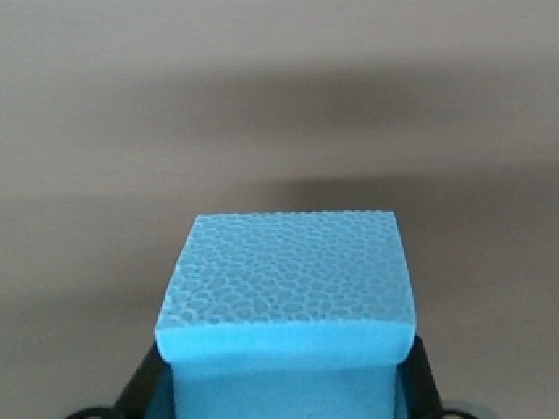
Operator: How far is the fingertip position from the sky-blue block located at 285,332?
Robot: I'd put it at 0.034 metres.
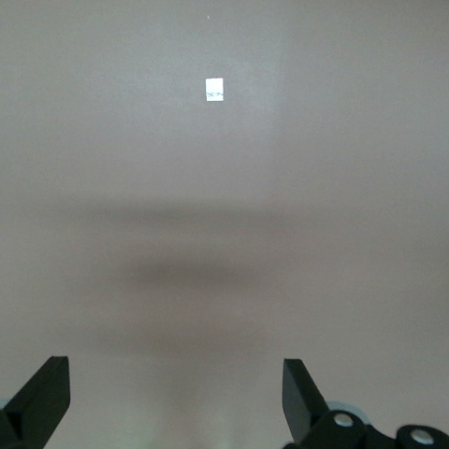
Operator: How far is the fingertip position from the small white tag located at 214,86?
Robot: I'd put it at 0.436 metres.
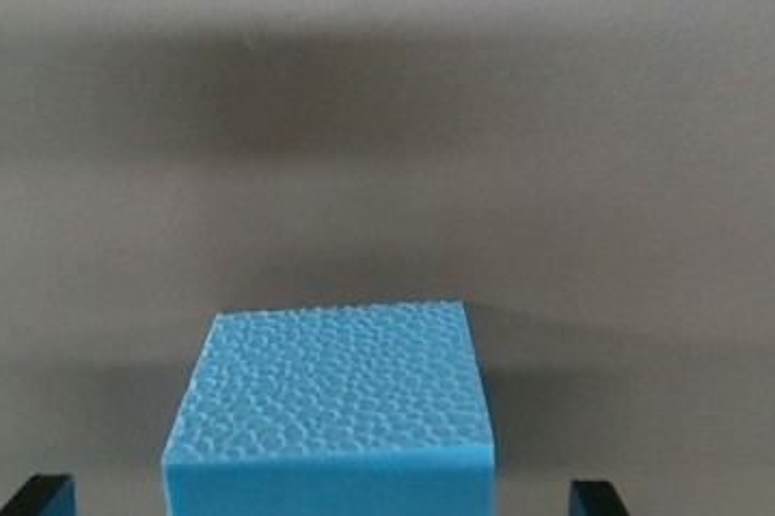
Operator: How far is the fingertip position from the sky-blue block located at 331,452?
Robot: I'd put it at 0.024 metres.
